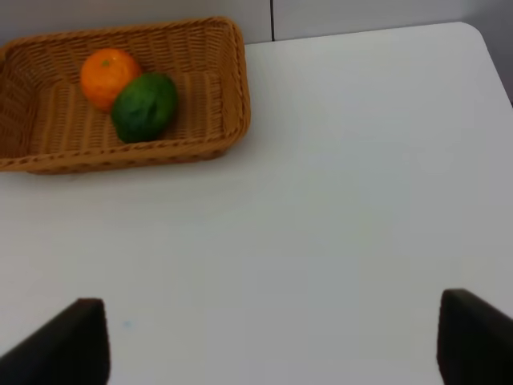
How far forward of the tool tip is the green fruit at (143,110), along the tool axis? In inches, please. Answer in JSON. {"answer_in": 16.8}
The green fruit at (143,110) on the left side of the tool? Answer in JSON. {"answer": true}
